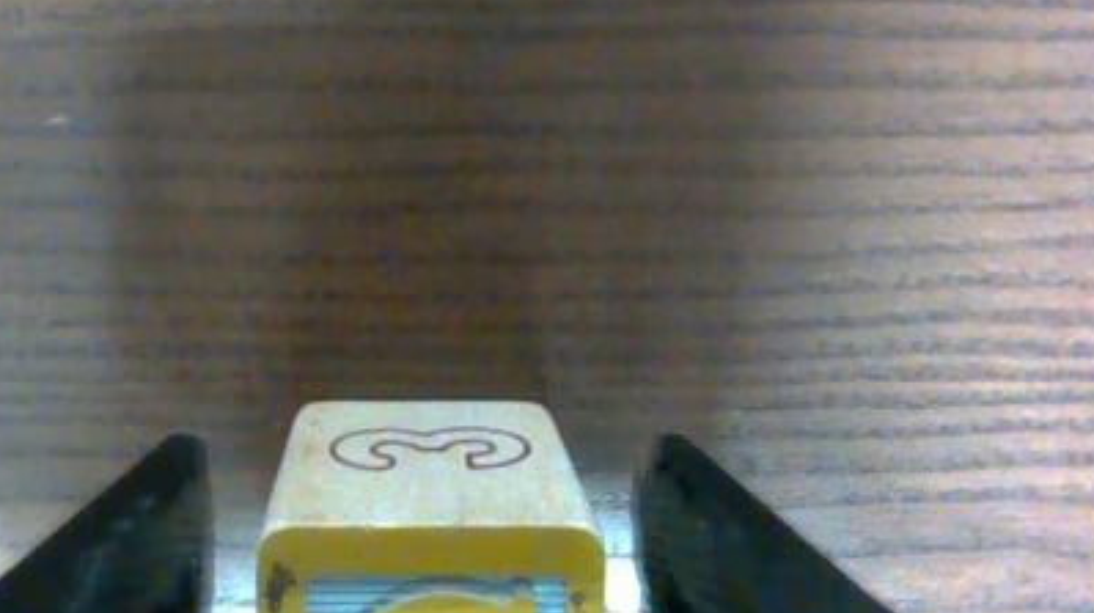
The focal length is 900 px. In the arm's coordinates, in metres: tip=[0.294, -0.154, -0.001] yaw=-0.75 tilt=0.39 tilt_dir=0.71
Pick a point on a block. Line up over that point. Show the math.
Block: pixel (430, 559)
Going straight down, the gripper lands at: (406, 491)
Gap right in the image ~ 0.002 m
Gap up in the image ~ 0.004 m
Image right, in the arm's axes = (cos(yaw), sin(yaw)) = (cos(-0.75), sin(-0.75)) = (0.732, -0.682)
Image up, in the arm's axes = (-sin(yaw), cos(yaw)) = (0.682, 0.732)
Move = gap right * image right + gap up * image up = 0.002 * (0.732, -0.682) + 0.004 * (0.682, 0.732) = (0.004, 0.002) m
Target = tip + move = (0.294, -0.154) + (0.004, 0.002) = (0.298, -0.152) m
Length of the move = sqrt(0.004**2 + 0.002**2) = 0.004 m
Lined up before moving (within 0.02 m)? 0.004 < 0.02, so yes
